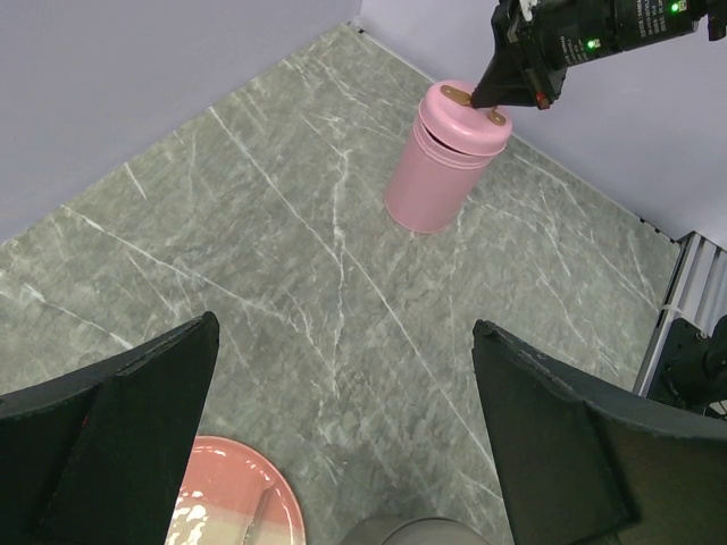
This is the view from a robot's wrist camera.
Query: Test: the pink cylindrical lunch box width greater than 6 inches?
1) No
2) Yes
Result: 1
Query: what is distance between the pink plate at column 233, row 488 and the pink cylindrical lunch box at column 456, row 139
1) 11.5 inches
2) 16.6 inches
Result: 2
Query: Can you tell how far the pink plate at column 233, row 488 is from the camera?
1) 4.8 inches
2) 16.7 inches
3) 9.0 inches
4) 2.6 inches
Result: 2
